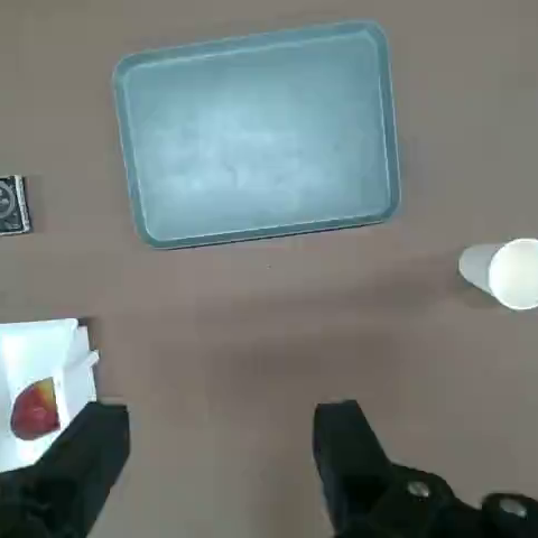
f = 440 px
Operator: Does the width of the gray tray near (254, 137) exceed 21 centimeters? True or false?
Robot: True.
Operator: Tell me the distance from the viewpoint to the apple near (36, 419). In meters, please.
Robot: 0.554 meters.
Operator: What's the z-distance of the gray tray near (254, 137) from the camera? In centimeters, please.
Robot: 56.5 centimeters.
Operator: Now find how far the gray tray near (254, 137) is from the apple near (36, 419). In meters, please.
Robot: 0.462 meters.
